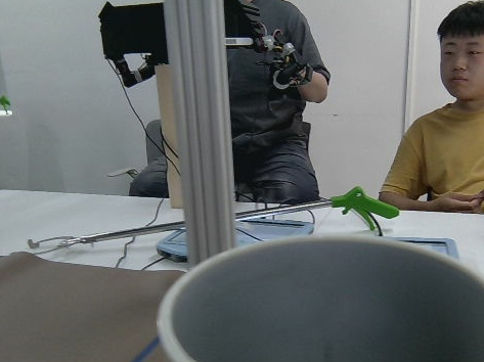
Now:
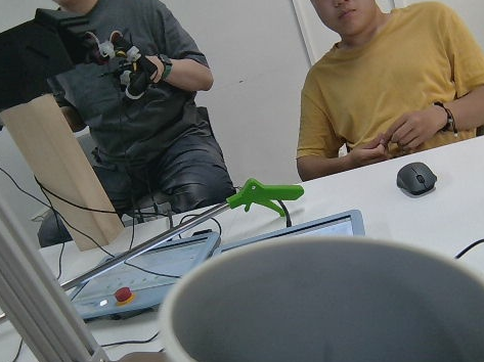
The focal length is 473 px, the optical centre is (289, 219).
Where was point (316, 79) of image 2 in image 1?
[422, 128]
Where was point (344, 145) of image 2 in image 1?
[426, 194]
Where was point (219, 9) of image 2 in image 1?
[339, 48]
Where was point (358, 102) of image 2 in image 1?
[456, 159]
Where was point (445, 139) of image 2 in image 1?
out of view
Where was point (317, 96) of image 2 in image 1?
[418, 143]
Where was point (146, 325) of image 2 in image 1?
hidden
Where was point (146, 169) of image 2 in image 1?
[243, 159]
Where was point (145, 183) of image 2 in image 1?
[237, 171]
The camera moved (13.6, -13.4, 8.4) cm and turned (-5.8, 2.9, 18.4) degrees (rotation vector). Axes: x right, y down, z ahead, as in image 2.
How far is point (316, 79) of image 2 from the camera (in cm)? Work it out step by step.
Match in image 1: (422, 128)
Lens distortion: small
With the camera's turn undone = (422, 128) rotated by (5.8, -2.9, -18.4) degrees = (357, 45)
Disparity in x = 357 - 316 = 41 px
Pixels from centre = 357 - 289 = 68 px
Depth = (focal length * move right - pixels from centre * move ahead) / disparity = (473 * 13.6 - 68 * 8.4) / 41 = (6432.8 - 571.2) / 41 = 5861.6 / 41 = 143.0 cm
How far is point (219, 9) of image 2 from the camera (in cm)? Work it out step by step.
Match in image 1: (339, 48)
Lens distortion: small
With the camera's turn undone = (339, 48) rotated by (5.8, -2.9, -18.4) degrees = (250, -11)
Disparity in x = 250 - 219 = 31 px
Pixels from centre = 250 - 289 = -39 px
Depth = (focal length * move right - pixels from centre * move ahead) / disparity = (473 * 13.6 - (-39) * 8.4) / 31 = (6432.8 - (-327.6)) / 31 = 6760.4 / 31 = 218.1 cm
